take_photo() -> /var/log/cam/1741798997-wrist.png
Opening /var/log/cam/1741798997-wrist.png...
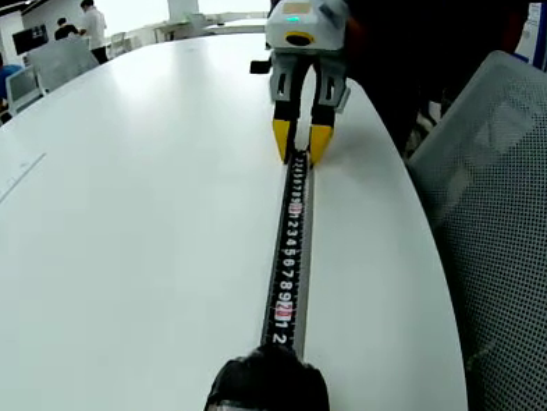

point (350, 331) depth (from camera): 7 inches.
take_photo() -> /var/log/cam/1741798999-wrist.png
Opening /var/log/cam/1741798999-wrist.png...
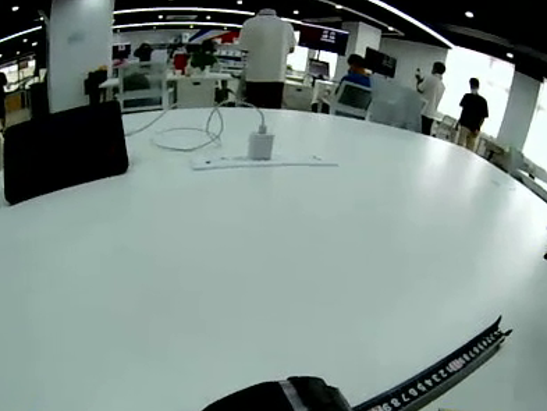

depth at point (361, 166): 25 inches.
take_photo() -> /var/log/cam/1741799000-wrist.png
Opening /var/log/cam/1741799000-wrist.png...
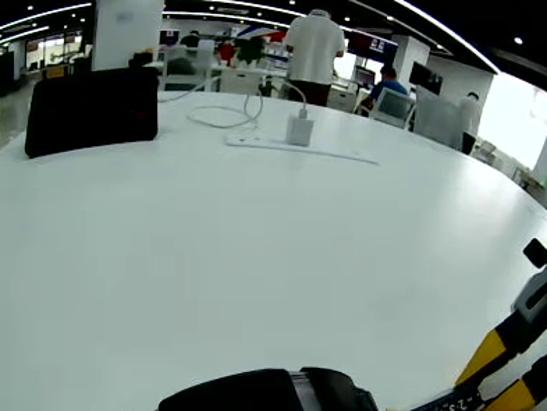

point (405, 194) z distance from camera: 18 inches.
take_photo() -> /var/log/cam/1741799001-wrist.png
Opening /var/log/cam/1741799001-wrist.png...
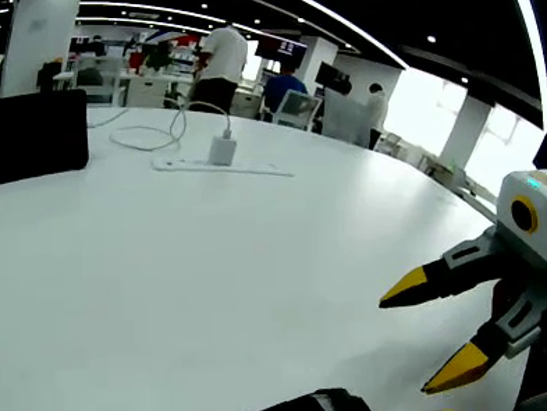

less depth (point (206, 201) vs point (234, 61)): Point (206, 201).
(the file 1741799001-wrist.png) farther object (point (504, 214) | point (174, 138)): Point (174, 138).
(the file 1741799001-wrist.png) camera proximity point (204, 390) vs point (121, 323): Point (204, 390).
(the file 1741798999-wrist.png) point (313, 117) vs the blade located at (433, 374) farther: Point (313, 117).
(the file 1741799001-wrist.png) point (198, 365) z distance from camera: 7 inches.
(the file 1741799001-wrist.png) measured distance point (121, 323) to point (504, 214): 12 inches.
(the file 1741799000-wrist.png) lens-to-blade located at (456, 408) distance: 5 inches.
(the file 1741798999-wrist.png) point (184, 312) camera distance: 9 inches.
